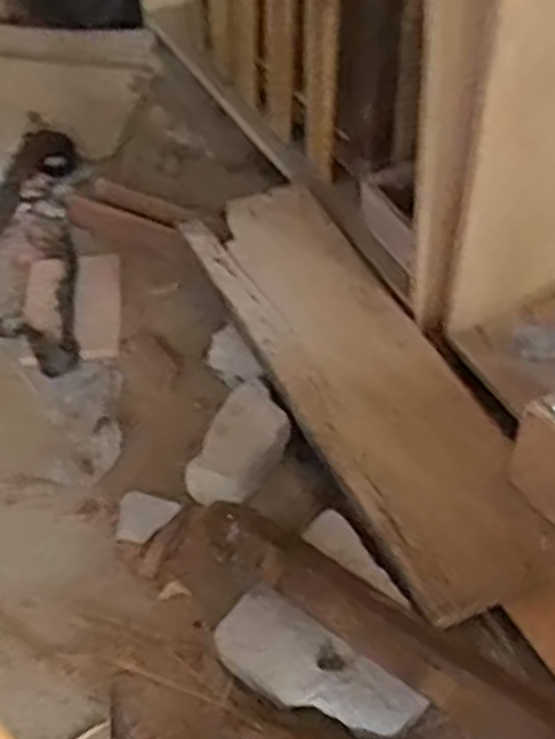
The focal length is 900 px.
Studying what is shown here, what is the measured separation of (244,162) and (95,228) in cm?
30.4

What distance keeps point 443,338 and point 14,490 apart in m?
0.533

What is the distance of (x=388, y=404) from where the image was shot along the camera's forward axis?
0.994 metres

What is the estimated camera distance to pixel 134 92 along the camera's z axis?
161.5 centimetres

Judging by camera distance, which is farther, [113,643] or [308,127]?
[308,127]

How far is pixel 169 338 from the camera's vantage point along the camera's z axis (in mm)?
1223

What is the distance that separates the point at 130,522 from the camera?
98.5 cm

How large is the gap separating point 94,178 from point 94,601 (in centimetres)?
73.0

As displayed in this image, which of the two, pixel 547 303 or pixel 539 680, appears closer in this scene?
pixel 539 680

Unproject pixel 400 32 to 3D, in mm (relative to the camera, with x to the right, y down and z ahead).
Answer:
(143, -376, 1111)

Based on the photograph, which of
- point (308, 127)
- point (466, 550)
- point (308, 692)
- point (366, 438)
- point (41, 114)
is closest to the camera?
point (308, 692)

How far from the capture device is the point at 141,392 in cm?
114.2

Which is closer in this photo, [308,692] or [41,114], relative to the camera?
[308,692]

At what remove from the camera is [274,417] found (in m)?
1.005

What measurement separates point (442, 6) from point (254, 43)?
53.9 cm

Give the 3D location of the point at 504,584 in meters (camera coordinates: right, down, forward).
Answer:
(0.222, 0.211, 0.844)

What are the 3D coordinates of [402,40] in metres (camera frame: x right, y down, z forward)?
(0.146, -0.369, 1.115)

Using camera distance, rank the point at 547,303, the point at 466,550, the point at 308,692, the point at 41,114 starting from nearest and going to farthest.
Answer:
the point at 308,692 < the point at 466,550 < the point at 547,303 < the point at 41,114

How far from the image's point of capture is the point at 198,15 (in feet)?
5.120

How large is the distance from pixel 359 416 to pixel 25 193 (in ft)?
2.368

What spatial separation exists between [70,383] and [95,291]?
0.639 feet

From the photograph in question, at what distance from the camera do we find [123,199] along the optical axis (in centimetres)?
140.2

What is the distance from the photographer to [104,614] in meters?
0.907
